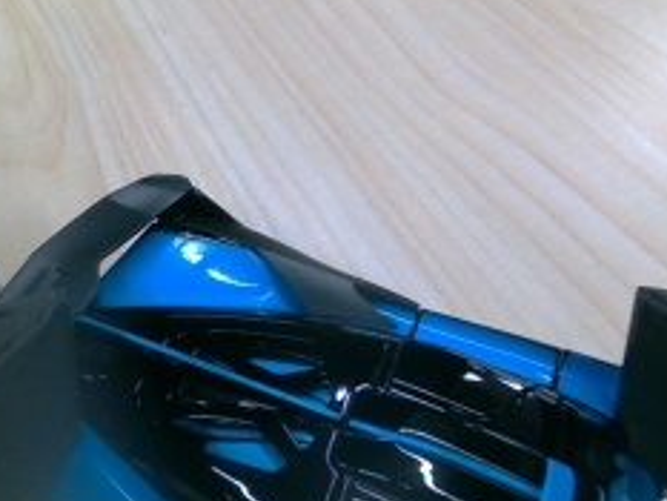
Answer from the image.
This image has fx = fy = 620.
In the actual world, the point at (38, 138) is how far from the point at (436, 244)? approximately 11 cm
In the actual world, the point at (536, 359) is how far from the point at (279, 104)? approximately 10 cm
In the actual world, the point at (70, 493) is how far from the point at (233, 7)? approximately 17 cm
